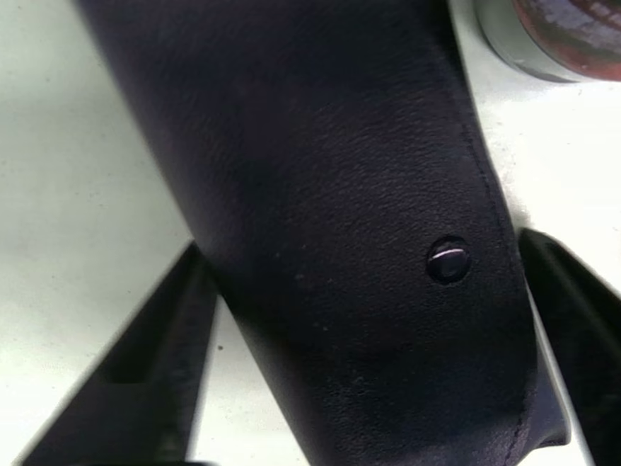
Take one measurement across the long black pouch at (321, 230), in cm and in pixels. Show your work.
Actual span ≈ 6.1 cm
Edge pixels: (216, 283), (485, 149)
Span in pixels = √((485 − 216)² + (283 − 149)²) = 301 px
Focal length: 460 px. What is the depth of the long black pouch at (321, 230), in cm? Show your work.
Depth = focal length × actual span / span in pixels = 460 × 6.1 / 301 = 9.3 cm
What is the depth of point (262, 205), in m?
0.085
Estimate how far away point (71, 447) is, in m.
0.064
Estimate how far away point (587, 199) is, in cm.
12.1
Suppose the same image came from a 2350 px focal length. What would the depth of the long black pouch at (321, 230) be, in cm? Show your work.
Depth = focal length × actual span / span in pixels = 2350 × 6.1 / 301 = 47.6 cm
